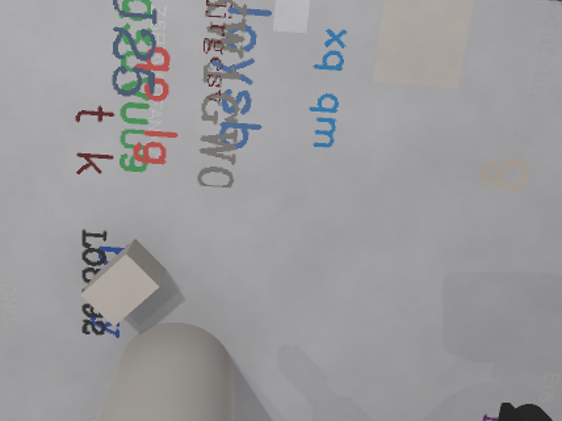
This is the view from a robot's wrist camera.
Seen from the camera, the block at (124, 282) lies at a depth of 29 cm.
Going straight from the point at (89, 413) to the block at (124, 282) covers 11 cm.
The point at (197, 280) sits 32 cm from the camera.
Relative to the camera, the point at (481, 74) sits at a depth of 30 cm.
